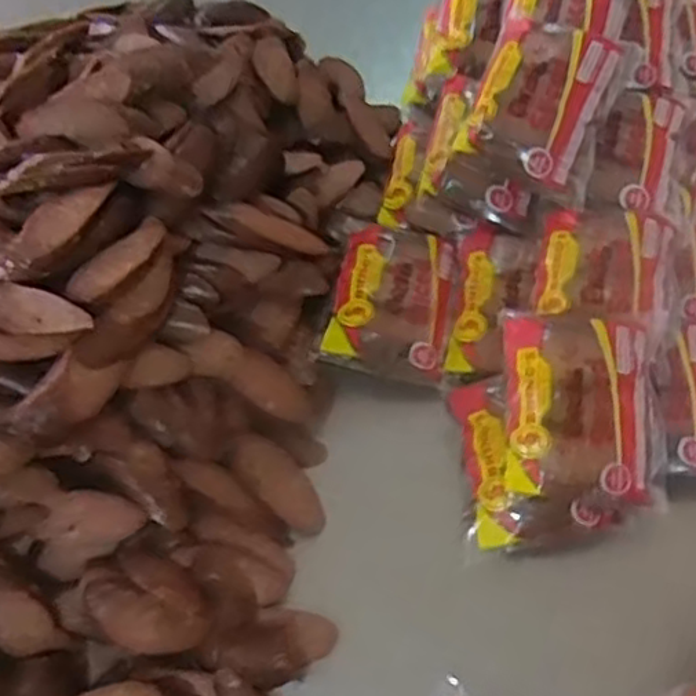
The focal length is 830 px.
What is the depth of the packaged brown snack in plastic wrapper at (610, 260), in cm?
65.0
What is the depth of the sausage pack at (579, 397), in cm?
59.3
